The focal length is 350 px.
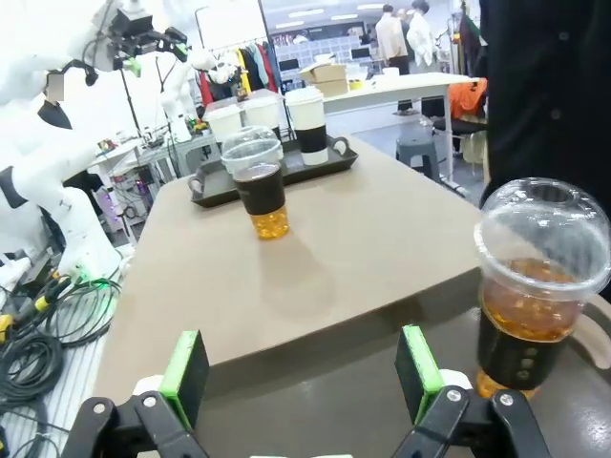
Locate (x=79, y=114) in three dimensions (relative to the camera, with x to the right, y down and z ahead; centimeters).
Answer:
(-171.6, -94.6, 209.7)

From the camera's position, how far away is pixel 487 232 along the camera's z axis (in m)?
0.179

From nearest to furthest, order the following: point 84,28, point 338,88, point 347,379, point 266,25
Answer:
point 347,379 < point 84,28 < point 338,88 < point 266,25

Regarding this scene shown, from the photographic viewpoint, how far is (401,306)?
1.099 ft

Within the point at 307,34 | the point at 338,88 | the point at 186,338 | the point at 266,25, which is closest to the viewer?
the point at 186,338

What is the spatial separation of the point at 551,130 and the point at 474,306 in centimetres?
27.7

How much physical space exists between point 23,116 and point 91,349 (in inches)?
25.94

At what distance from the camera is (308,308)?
1.313 feet

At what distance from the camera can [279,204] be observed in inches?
20.93

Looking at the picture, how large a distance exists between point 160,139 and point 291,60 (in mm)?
3363

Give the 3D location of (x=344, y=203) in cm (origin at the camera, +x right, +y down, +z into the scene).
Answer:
(6.8, -6.4, 62.3)

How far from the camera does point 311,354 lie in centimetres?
31.4

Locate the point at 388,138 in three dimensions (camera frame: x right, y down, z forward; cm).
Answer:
(97.4, -120.3, 395.9)

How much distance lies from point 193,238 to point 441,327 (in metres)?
0.464

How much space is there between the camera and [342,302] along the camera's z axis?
0.396 meters

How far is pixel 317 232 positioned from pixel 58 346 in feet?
1.989

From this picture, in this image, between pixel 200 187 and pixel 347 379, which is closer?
pixel 347 379

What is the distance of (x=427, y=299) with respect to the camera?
0.342 metres

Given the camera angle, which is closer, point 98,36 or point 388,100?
point 98,36

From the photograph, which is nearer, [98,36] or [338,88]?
[98,36]

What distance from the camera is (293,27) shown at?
15.159 feet

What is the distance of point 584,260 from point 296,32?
18.253 ft

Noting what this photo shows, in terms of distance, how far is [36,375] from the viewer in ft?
1.722
